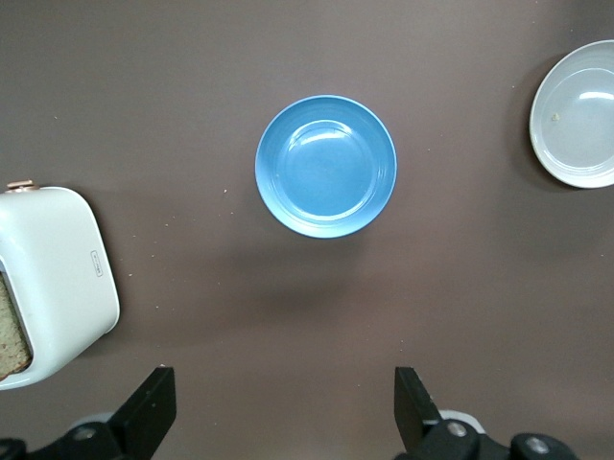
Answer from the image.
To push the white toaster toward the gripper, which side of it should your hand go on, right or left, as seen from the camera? left
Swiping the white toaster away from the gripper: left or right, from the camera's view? left
